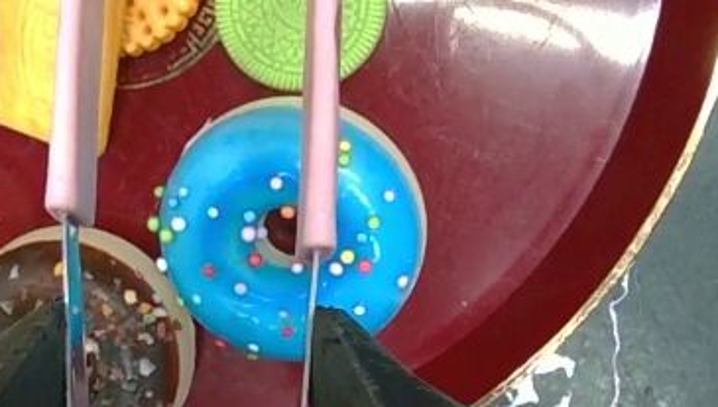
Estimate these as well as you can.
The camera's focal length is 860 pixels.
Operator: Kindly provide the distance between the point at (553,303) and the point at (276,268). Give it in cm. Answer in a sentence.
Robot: The point at (553,303) and the point at (276,268) are 7.0 cm apart.
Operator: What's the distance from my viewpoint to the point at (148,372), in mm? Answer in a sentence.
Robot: Measured from the camera, the point at (148,372) is 215 mm away.
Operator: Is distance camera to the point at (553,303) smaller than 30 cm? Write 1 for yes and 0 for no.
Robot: 1
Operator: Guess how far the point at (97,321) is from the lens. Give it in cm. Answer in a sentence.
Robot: The point at (97,321) has a depth from the camera of 21.3 cm.
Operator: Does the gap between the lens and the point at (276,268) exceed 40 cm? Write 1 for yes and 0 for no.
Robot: 0
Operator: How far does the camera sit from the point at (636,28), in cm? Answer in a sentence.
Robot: The distance between the lens and the point at (636,28) is 22.5 cm.
